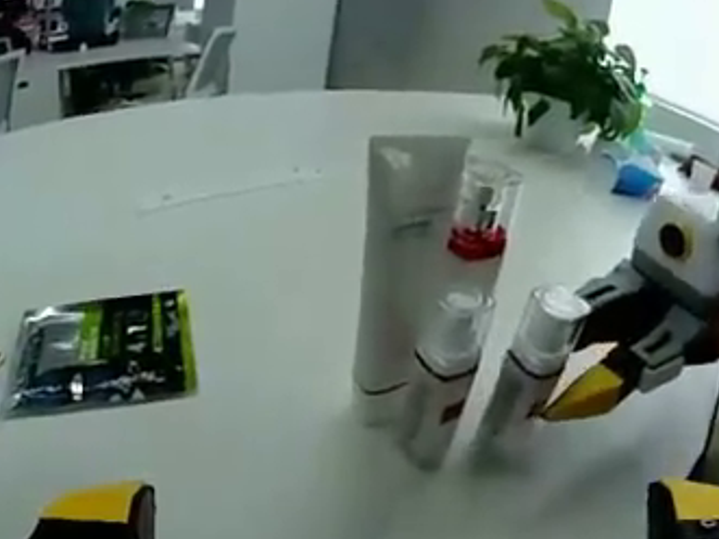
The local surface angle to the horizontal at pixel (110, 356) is 1°.
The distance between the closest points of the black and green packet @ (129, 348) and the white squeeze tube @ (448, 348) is 5.6 inches.
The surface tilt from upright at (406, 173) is 6°.
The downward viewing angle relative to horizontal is 32°.
